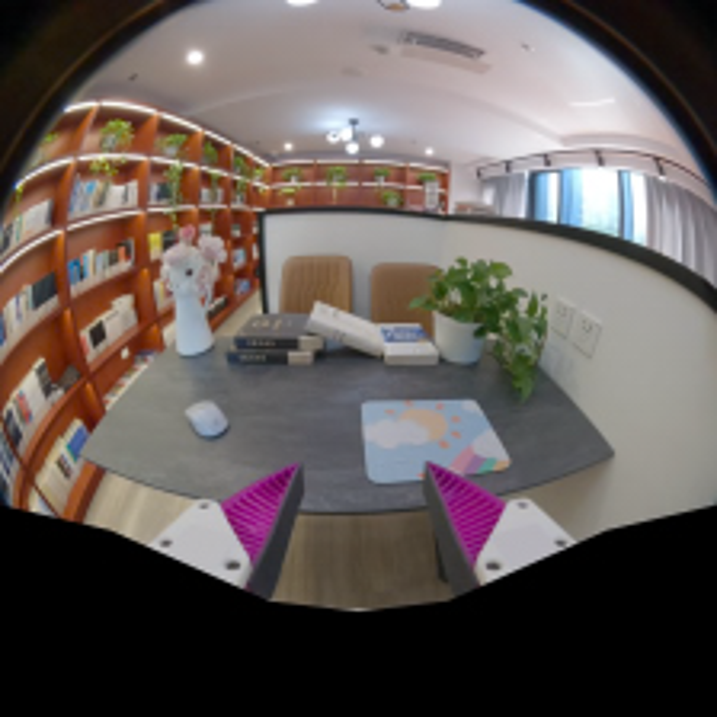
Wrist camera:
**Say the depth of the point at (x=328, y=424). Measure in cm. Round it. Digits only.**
51

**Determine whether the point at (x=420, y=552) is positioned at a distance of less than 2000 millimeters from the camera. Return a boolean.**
true

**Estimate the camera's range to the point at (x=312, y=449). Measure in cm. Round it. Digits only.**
45

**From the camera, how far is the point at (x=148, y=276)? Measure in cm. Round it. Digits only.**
152

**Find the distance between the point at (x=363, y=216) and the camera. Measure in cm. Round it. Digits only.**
152

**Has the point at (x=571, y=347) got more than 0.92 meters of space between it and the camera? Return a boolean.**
false

